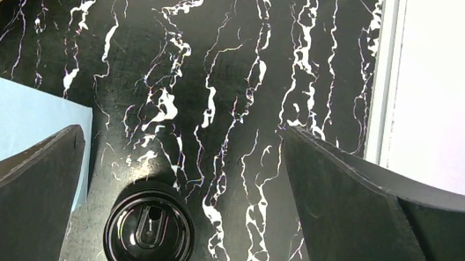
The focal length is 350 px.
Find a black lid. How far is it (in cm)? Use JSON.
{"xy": [149, 229], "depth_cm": 34.8}
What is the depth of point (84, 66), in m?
0.43
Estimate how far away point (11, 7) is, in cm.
43.4
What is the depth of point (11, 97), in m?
0.19
